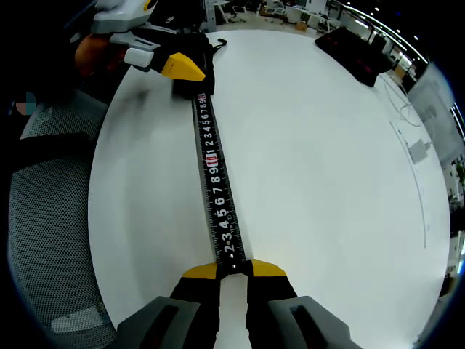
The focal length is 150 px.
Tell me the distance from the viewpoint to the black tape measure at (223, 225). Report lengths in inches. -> ~4.6 inches.
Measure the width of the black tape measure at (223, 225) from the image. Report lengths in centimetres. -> ~2.2 centimetres.
